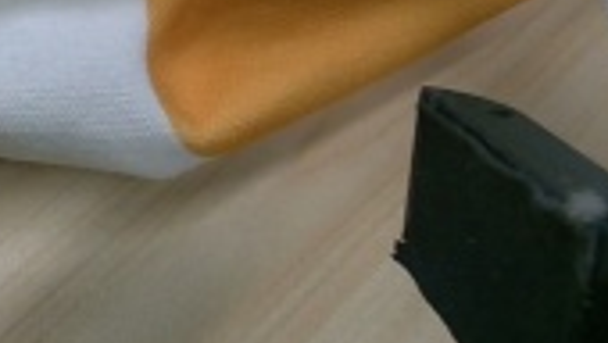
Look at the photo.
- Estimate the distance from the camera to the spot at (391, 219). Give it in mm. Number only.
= 155
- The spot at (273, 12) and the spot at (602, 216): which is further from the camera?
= spot at (273, 12)
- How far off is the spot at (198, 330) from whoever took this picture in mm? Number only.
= 137
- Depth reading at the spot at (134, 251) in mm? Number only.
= 138
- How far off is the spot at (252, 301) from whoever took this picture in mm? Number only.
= 142
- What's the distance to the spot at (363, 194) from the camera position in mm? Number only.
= 155
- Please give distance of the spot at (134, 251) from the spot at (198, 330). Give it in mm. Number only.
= 17
